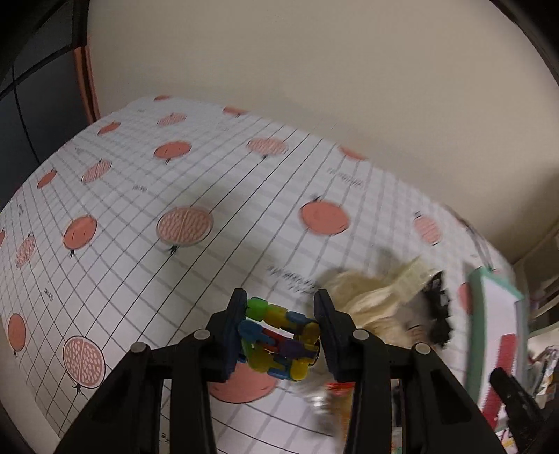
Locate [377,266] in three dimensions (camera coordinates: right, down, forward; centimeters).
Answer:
(13.4, 3.5, 26.8)

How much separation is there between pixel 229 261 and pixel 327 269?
11.7 centimetres

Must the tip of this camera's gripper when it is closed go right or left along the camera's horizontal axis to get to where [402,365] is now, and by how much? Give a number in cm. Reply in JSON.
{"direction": "right", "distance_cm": 4.7}

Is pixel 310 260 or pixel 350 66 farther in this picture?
pixel 350 66

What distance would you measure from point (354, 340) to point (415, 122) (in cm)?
47.6

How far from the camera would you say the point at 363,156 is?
1.402ft

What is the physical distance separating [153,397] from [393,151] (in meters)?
0.55

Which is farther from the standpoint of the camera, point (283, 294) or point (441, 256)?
point (441, 256)

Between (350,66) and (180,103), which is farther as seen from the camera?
(180,103)

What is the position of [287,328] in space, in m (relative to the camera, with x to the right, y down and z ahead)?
(0.005, 0.043, 0.100)

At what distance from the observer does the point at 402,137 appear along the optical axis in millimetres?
380

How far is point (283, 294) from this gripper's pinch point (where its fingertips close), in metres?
0.10

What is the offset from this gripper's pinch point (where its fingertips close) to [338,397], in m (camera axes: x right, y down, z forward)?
(0.054, 0.105, 0.019)

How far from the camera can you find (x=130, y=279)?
208 millimetres

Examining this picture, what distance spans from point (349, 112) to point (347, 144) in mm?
84

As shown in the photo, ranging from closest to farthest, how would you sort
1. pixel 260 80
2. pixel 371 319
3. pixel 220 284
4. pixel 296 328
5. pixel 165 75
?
pixel 296 328, pixel 371 319, pixel 220 284, pixel 260 80, pixel 165 75

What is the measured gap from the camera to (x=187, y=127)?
0.41 m

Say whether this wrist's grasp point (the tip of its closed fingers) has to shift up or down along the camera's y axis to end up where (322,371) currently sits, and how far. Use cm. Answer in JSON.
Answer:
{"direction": "down", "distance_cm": 8.3}

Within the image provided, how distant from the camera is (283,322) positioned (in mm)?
100

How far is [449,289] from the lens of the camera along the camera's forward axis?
10.31 inches

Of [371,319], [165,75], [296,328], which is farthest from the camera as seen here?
[165,75]

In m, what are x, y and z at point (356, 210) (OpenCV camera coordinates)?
(0.124, -0.048, 0.323)

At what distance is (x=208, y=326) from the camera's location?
0.275 ft

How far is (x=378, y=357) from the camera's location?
6.2cm

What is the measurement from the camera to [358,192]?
1.147 ft

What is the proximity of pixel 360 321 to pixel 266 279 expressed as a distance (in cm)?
11.1

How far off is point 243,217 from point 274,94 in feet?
1.34
